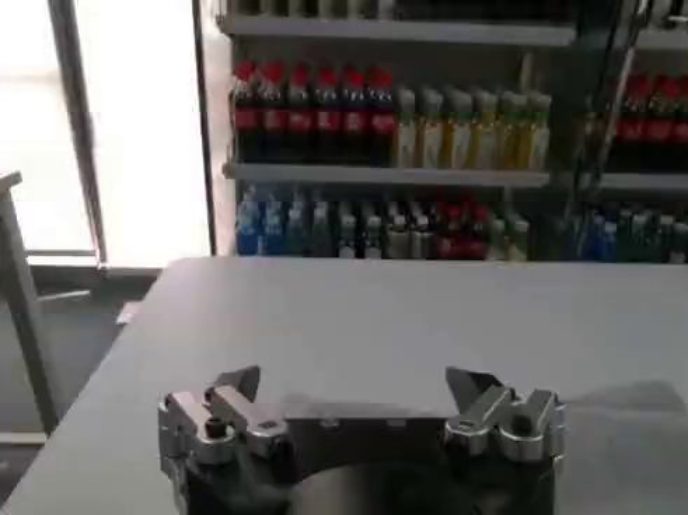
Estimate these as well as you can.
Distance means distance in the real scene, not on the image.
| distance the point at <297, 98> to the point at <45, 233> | 1465 millimeters |
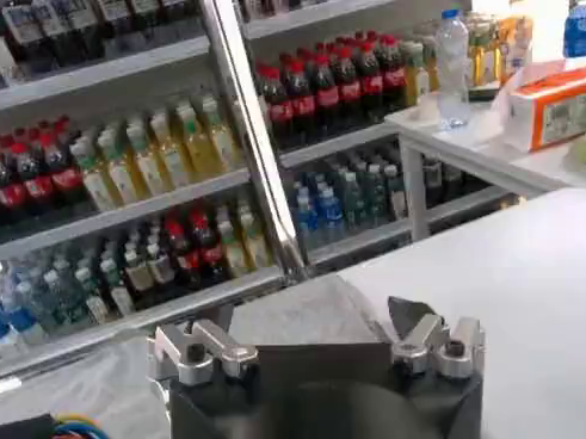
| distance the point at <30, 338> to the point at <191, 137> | 761 millimeters |
